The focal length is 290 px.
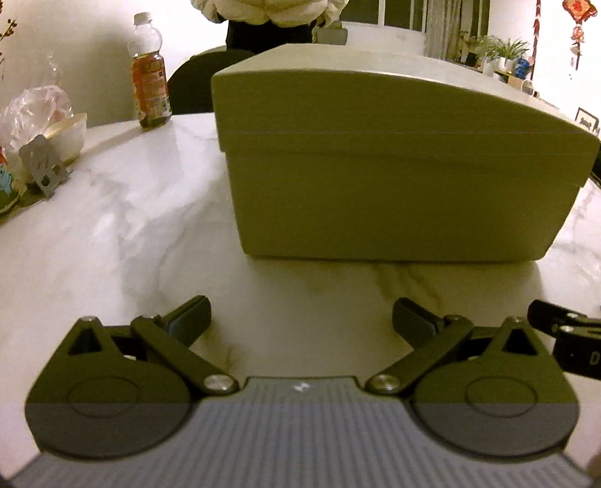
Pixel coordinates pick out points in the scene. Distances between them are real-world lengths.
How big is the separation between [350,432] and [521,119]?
161 millimetres

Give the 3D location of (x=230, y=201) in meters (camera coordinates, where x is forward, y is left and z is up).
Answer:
(0.261, 0.066, 0.040)

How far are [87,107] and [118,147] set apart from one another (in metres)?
0.465

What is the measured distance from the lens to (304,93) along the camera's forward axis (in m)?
0.116

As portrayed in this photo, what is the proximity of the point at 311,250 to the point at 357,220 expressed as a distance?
1.53 inches

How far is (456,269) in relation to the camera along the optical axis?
194 millimetres

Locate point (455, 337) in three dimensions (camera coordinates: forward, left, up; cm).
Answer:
(7.7, -4.9, -3.0)

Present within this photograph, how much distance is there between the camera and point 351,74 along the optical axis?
10.8cm

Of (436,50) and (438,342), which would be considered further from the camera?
(436,50)

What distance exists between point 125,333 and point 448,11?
488.5 cm

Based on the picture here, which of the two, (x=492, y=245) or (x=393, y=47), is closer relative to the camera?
(x=492, y=245)

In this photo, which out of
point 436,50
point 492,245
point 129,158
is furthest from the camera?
point 436,50

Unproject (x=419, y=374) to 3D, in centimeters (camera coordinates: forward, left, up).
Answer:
(6.3, -3.0, -3.4)

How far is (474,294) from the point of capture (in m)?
0.175

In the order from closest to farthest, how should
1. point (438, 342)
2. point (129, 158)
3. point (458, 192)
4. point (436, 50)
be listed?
point (438, 342), point (458, 192), point (129, 158), point (436, 50)

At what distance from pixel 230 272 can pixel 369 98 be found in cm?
14.3

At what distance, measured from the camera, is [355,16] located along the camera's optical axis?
3303 millimetres

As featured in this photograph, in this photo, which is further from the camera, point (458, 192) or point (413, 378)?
point (458, 192)

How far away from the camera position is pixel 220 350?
151 mm

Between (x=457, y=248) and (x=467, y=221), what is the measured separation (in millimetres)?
25

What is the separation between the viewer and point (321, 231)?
0.579ft

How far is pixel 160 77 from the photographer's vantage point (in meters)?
0.382

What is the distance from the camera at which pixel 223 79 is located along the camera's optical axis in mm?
112
